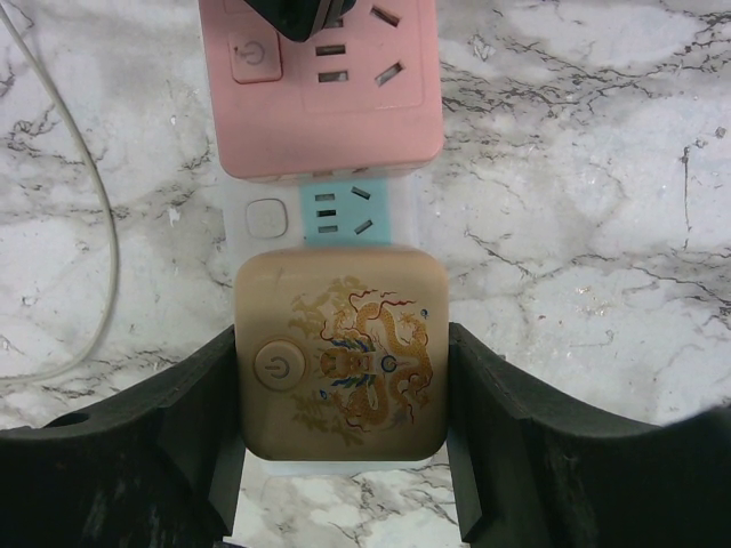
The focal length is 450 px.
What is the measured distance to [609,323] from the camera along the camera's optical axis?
207mm

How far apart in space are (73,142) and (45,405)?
145mm

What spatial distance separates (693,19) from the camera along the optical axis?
18.1 centimetres

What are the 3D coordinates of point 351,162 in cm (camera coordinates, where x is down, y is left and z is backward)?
(-3.0, 0.5, -11.8)

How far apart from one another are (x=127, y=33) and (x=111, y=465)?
0.694 ft

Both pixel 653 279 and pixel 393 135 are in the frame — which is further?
pixel 653 279

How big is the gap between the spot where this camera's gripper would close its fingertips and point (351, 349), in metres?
0.04

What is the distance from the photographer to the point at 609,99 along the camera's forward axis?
0.19m

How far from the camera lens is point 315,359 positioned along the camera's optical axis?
0.11 m

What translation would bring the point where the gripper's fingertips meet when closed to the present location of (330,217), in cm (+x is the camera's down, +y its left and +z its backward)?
(-4.1, 0.8, -1.2)

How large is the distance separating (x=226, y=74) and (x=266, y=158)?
2.3 cm

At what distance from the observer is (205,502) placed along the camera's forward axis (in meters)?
0.10

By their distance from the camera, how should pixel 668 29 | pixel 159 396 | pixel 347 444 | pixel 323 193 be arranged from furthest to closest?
1. pixel 668 29
2. pixel 323 193
3. pixel 347 444
4. pixel 159 396

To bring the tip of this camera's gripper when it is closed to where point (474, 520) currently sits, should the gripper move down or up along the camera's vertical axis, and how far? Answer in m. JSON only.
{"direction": "down", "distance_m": 0.038}

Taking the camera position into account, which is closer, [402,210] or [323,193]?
[323,193]

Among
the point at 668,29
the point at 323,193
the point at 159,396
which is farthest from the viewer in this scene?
the point at 668,29

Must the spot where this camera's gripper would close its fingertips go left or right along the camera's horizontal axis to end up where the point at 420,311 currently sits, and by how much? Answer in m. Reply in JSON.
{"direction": "right", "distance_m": 0.019}

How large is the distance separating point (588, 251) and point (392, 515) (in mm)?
167

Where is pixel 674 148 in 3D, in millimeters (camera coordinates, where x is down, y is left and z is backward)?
(-55, -132, -191)

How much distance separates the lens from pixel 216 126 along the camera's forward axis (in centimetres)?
11.8

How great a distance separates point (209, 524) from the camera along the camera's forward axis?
0.10 meters

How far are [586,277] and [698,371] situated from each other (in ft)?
0.23

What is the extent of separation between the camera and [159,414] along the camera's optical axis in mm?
78

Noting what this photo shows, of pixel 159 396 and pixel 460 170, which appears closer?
pixel 159 396

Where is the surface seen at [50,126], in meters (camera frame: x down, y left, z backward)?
(-0.074, 0.155, -0.216)

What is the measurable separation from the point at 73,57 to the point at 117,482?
22.1 centimetres

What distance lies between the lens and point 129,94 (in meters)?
0.21
